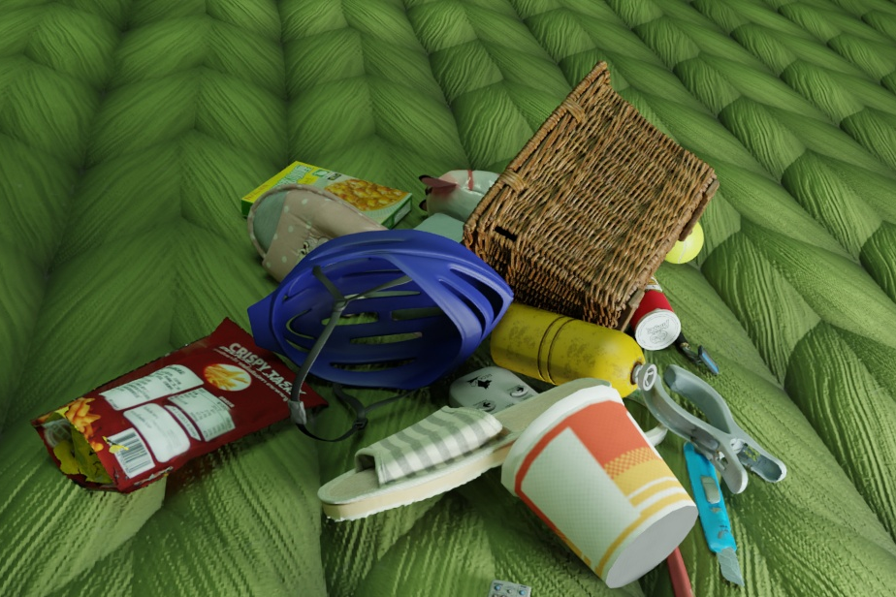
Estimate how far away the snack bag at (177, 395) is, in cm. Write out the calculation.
Edge pixels: (60, 472), (277, 357)
Physical size across the line of sight: about 21.2 cm
Size in pixels = sqrt((277 - 60)^2 + (472 - 357)^2) = 246 px
Focal length: about 890 px
Depth = focal length * physical size / size in pixels = 890 * 21.2 / 246 = 76.7 cm
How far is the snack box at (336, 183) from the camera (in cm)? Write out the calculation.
Edge pixels: (243, 196), (410, 210)
Physical size across the line of sight: about 21.0 cm
Size in pixels = sqrt((410 - 243)^2 + (210 - 196)^2) = 168 px
Depth = focal length * physical size / size in pixels = 890 * 21.0 / 168 = 111.2 cm
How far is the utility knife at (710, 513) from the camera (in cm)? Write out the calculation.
Edge pixels: (694, 447), (730, 582)
Physical size across the line of sight: about 12.7 cm
Size in pixels = sqrt((730 - 694)^2 + (582 - 447)^2) = 140 px
Depth = focal length * physical size / size in pixels = 890 * 12.7 / 140 = 80.7 cm
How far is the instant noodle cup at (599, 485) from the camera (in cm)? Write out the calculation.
Edge pixels: (537, 417), (672, 552)
Physical size across the line of sight: about 15.6 cm
Size in pixels = sqrt((672 - 537)^2 + (552 - 417)^2) = 191 px
Depth = focal length * physical size / size in pixels = 890 * 15.6 / 191 = 72.7 cm
